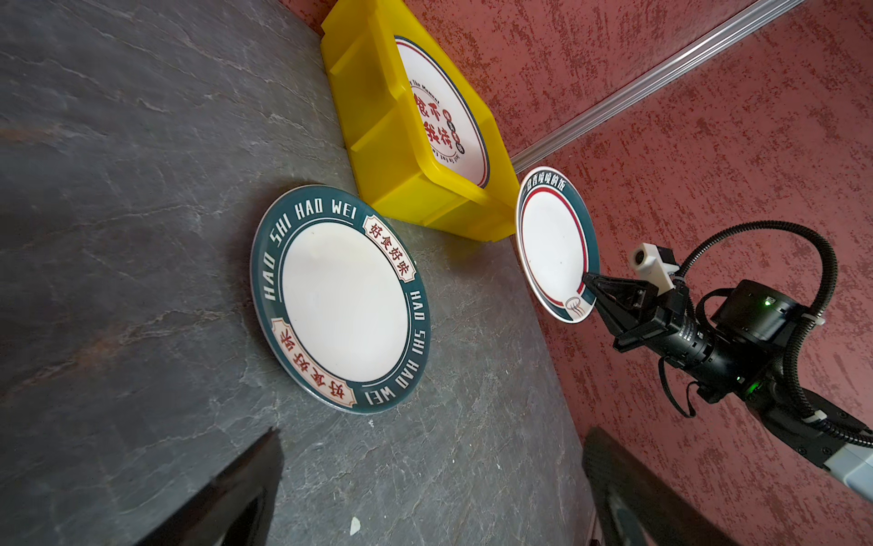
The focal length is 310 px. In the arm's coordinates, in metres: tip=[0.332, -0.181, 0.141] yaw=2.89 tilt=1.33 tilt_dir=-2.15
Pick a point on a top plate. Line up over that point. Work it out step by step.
Top plate: at (556, 237)
Where the gripper would land: (227, 486)
Offset right in the image ≈ 0.231 m
Offset up in the image ≈ 0.261 m
Image right, in the arm's axes = (cos(yaw), sin(yaw)) = (cos(2.89), sin(2.89)) = (-0.969, 0.249)
Image up, in the arm's axes = (-sin(yaw), cos(yaw)) = (-0.249, -0.969)
Move = offset right · image right + offset up · image up = 0.231 · (-0.969, 0.249) + 0.261 · (-0.249, -0.969) = (-0.289, -0.195) m
New position = tip + move = (0.332, -0.181) + (-0.289, -0.195) = (0.043, -0.376) m
Length of the move = √((-0.289)² + (-0.195)²) = 0.349 m
Lined up before the move (within 0.02 m)? 0.349 ≥ 0.02, so no
